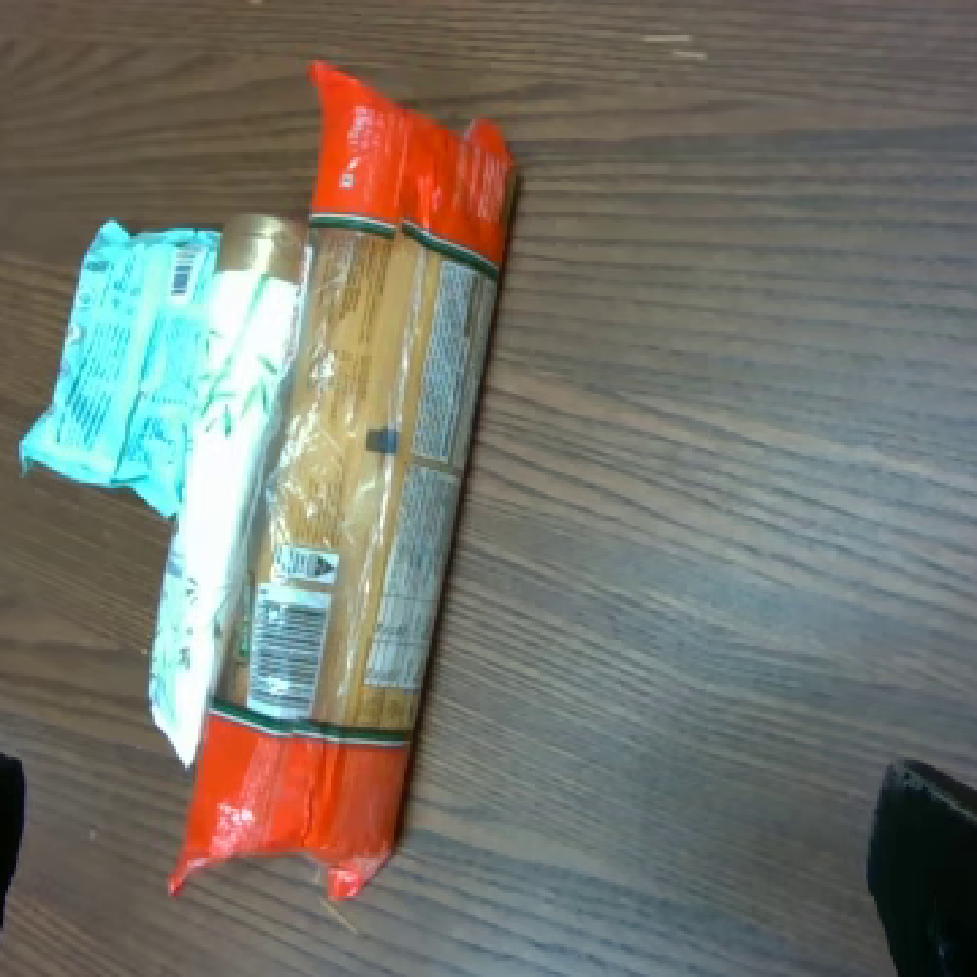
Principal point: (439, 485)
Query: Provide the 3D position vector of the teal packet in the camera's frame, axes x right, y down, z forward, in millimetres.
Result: (-144, -20, 380)
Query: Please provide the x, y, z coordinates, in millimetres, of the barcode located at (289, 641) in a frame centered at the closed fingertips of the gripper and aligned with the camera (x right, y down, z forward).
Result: (-52, 20, 211)
